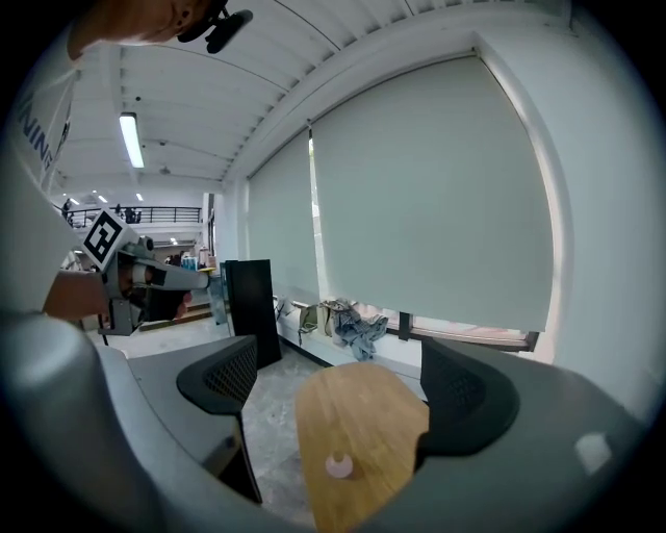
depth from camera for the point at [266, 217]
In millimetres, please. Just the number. 2194
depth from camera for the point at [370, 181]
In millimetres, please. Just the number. 1110
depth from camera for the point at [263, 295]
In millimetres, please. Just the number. 1368
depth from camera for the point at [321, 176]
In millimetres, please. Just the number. 1443
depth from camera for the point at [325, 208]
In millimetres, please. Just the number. 1443
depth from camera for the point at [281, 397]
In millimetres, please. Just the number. 985
